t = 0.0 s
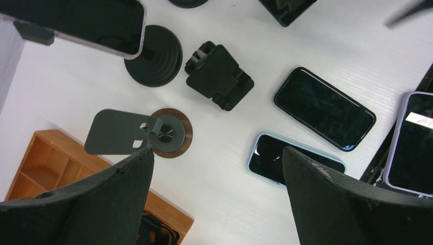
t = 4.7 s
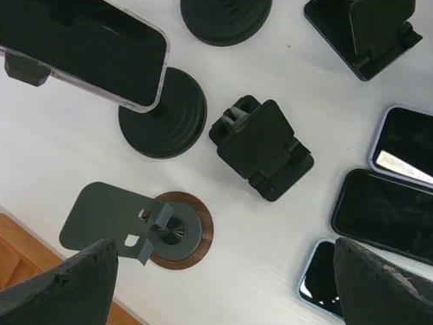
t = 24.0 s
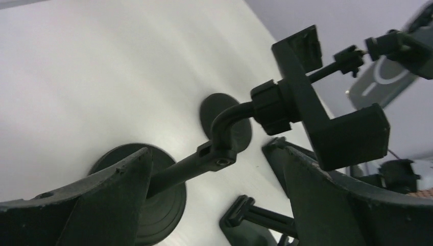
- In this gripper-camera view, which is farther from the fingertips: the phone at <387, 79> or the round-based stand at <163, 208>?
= phone
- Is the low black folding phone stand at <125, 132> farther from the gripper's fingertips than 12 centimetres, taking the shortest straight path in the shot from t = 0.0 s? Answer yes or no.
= yes
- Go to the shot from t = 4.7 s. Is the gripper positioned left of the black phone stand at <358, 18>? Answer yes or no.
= yes
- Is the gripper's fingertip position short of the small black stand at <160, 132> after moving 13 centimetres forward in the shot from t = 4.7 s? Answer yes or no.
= yes
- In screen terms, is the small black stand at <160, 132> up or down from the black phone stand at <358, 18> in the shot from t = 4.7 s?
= down
